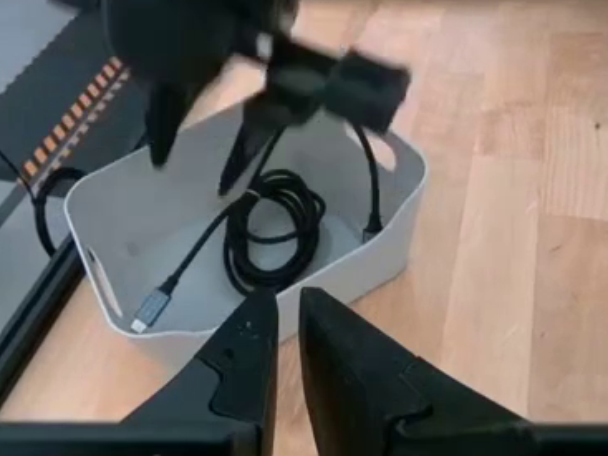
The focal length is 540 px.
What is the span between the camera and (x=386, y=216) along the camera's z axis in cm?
36.5

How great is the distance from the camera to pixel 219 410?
0.06 metres

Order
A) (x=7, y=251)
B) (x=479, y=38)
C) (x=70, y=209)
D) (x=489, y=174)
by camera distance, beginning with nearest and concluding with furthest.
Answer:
(x=70, y=209) < (x=489, y=174) < (x=479, y=38) < (x=7, y=251)

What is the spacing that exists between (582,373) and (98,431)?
0.32 m

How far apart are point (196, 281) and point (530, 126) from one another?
27.8 cm

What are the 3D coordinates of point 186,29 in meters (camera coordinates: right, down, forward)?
(-0.047, -0.079, 0.208)

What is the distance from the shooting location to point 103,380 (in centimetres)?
33.0

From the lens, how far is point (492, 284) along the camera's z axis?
0.35 meters

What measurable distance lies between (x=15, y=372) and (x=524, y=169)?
14.91 inches

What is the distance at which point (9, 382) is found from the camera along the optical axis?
331 millimetres

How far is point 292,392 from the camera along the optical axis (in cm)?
31.4

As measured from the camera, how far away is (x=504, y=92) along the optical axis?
459mm

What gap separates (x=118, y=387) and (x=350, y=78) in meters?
0.23

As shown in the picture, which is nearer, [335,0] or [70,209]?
[70,209]

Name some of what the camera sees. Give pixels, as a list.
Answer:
- black USB-C cable (265, 239)

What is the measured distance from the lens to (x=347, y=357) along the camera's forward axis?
76 millimetres

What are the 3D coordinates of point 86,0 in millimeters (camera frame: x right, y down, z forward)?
(-104, -109, 245)

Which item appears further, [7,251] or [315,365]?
[7,251]
